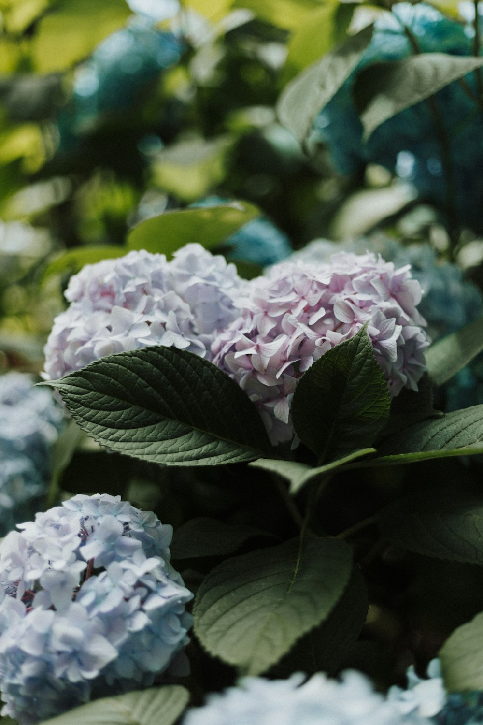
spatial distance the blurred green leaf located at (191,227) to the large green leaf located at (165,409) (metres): 0.193
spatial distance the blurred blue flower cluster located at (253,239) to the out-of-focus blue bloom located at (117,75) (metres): 0.317
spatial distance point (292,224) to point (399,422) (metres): 0.533
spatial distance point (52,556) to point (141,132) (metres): 0.665
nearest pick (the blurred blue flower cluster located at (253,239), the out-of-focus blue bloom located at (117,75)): blurred blue flower cluster
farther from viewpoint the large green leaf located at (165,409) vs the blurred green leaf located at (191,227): blurred green leaf
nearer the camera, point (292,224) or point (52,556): point (52,556)
